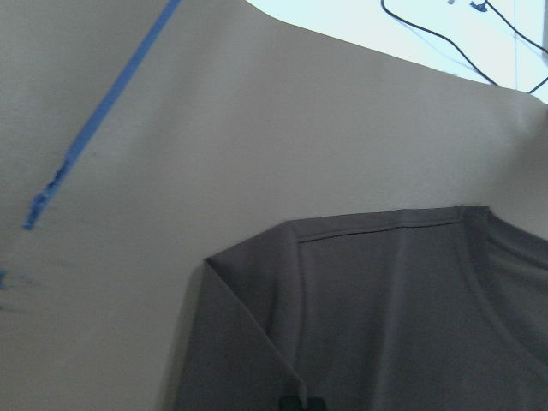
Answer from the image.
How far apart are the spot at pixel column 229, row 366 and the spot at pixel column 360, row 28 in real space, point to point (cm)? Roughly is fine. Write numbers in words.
Fifty centimetres.
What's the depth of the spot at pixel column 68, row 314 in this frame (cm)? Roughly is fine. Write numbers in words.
Twenty-four centimetres.
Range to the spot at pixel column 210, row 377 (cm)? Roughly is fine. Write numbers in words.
Twenty-one centimetres.
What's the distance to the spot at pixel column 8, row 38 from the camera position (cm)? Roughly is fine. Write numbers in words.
Thirty-two centimetres.
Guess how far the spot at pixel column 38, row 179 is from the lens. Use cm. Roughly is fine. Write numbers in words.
Twenty-seven centimetres.
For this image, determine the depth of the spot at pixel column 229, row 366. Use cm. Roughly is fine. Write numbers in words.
Twenty centimetres.
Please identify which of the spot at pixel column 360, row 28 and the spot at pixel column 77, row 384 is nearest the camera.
The spot at pixel column 77, row 384.
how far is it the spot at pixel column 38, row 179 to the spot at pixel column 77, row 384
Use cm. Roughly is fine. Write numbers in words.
Fourteen centimetres.
